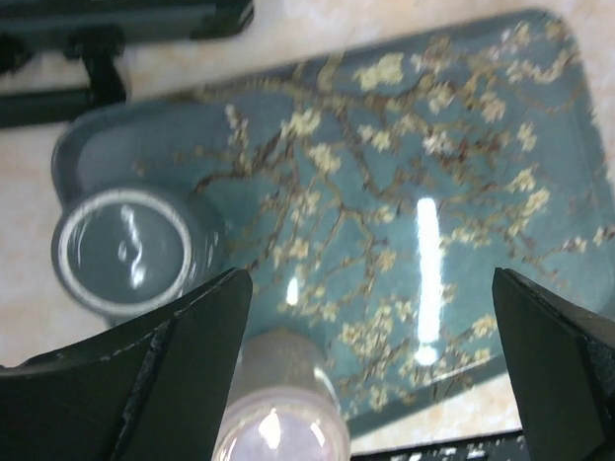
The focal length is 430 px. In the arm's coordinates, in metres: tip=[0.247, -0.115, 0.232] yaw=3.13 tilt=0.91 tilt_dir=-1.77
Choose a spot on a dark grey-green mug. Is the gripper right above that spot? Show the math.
Dark grey-green mug: pixel (132, 249)
Going straight down, the gripper lands at: (311, 252)
Offset right in the image ≈ -0.111 m
Offset up in the image ≈ 0.006 m
Image right, in the arm's axes = (cos(yaw), sin(yaw)) = (cos(3.13), sin(3.13)) = (-1.000, 0.012)
Image up, in the arm's axes = (-sin(yaw), cos(yaw)) = (-0.012, -1.000)
Move = offset right × image right + offset up × image up = -0.111 × (-1.000, 0.012) + 0.006 × (-0.012, -1.000) = (0.111, -0.007) m
Target = tip + move = (0.247, -0.115) + (0.111, -0.007) = (0.358, -0.122) m
Length of the move = √(0.111² + (-0.007)²) = 0.111 m
Lined up (within 0.02 m)? 0.111 ≥ 0.02, so no
